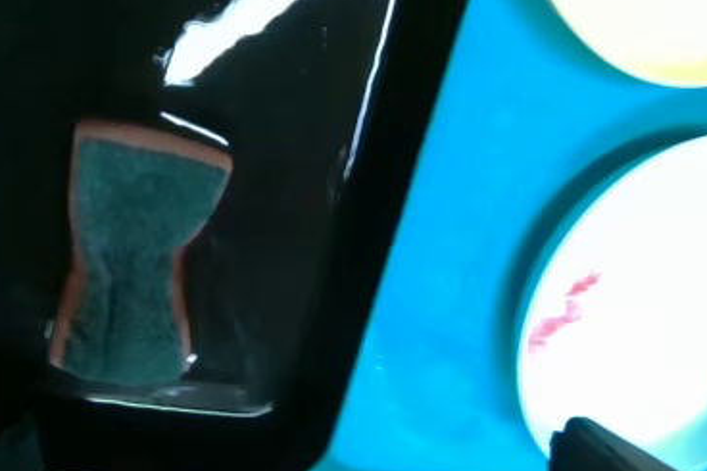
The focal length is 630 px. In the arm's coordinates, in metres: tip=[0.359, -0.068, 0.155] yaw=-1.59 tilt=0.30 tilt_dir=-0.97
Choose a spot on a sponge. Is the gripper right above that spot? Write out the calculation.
Sponge: at (148, 175)
Where the gripper would land: (202, 212)
Error right in the image: about -0.018 m
Error up in the image: about 0.015 m
Image right, in the arm's axes = (cos(yaw), sin(yaw)) = (cos(-1.59), sin(-1.59)) = (-0.019, -1.000)
Image up, in the arm's axes = (-sin(yaw), cos(yaw)) = (1.000, -0.019)
Move = error right * image right + error up * image up = -0.018 * (-0.019, -1.000) + 0.015 * (1.000, -0.019) = (0.015, 0.018) m
Goal = tip + move = (0.359, -0.068) + (0.015, 0.018) = (0.374, -0.050) m
Length of the move = sqrt(0.015^2 + 0.018^2) = 0.023 m
Lined up (within 0.02 m)? 0.023 >= 0.02, so no
